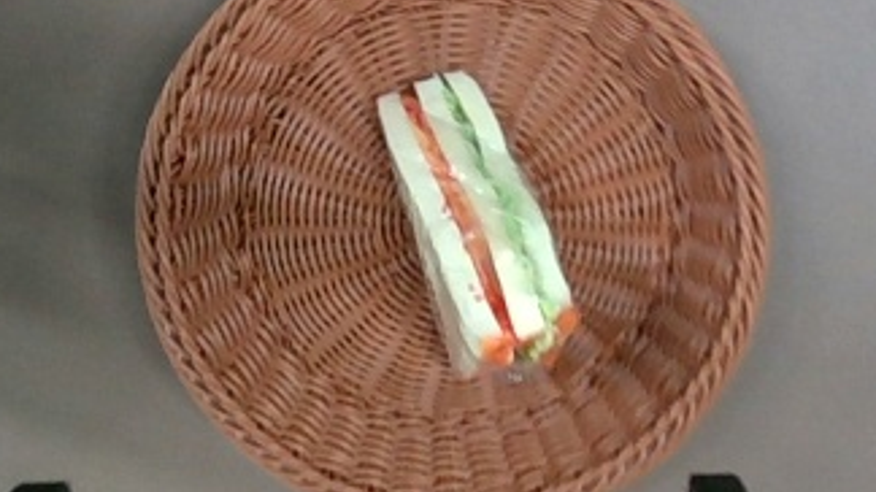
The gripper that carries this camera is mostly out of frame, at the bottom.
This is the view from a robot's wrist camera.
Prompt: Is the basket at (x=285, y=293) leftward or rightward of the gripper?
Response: Left.

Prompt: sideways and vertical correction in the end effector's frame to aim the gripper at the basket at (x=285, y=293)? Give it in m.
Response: 0.101 m to the left and 0.084 m down.

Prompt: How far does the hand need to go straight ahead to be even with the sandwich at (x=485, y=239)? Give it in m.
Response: Around 0.269 m.

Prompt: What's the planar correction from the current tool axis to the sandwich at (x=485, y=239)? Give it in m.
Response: 0.002 m to the right and 0.032 m down.

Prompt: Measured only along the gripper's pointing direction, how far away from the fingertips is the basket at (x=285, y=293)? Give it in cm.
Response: Around 35.9 cm.

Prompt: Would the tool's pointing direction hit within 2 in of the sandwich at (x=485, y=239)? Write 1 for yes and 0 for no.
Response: 1

